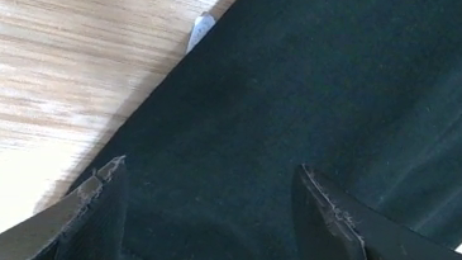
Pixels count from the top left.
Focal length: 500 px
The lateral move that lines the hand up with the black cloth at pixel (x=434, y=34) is 0.080 m to the right.
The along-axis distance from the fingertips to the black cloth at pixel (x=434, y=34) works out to 0.052 m.
